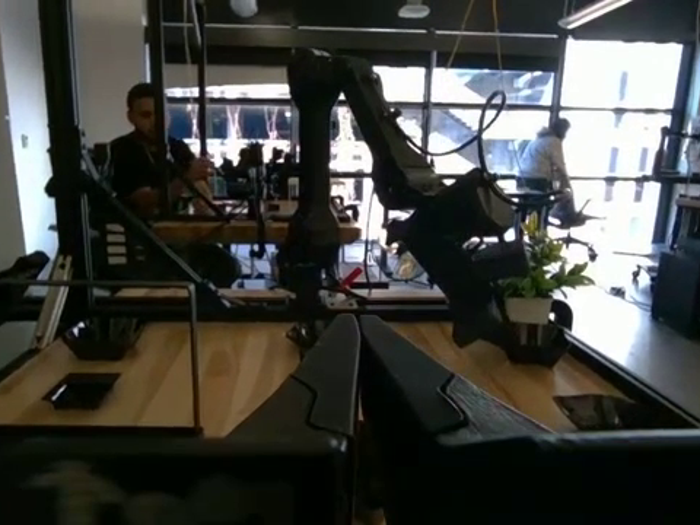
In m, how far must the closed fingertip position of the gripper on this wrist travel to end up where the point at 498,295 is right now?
0.520

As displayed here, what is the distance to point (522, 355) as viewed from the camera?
2.133ft

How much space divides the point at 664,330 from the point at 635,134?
208.1cm

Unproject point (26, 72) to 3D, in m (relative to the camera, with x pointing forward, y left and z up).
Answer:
(3.343, 2.392, 1.410)

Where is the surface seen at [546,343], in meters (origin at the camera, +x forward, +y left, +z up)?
(0.666, -0.269, -0.111)

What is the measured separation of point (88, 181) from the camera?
68.7 cm

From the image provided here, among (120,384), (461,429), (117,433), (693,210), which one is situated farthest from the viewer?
(693,210)

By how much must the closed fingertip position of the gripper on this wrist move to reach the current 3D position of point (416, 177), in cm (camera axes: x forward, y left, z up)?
(47.3, -7.5, 12.2)

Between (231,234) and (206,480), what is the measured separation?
170.5 centimetres

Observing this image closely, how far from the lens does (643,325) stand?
11.195 feet

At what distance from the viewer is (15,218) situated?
327.9cm

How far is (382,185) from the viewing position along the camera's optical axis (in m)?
0.596

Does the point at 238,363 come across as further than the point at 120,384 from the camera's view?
Yes

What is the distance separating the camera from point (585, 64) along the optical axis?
14.577 ft

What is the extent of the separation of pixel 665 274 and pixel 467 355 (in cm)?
348.6

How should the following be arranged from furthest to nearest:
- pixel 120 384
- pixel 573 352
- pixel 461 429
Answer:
1. pixel 573 352
2. pixel 120 384
3. pixel 461 429

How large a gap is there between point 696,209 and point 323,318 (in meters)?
3.865

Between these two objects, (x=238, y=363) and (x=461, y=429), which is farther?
(x=238, y=363)

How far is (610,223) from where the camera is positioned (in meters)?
4.552

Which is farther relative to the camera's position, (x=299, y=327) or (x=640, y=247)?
(x=640, y=247)

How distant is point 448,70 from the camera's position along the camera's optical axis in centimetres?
442.6

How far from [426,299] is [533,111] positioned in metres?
4.255

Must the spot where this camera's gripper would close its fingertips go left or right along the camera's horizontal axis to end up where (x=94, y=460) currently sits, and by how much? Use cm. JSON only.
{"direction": "left", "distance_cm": 2.3}

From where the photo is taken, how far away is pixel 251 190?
177.0 centimetres

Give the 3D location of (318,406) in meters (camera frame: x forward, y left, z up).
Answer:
(0.065, 0.004, -0.020)

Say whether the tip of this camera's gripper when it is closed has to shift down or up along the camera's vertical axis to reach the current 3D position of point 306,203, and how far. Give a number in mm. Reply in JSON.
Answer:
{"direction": "up", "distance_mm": 109}

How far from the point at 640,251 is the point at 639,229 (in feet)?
0.678
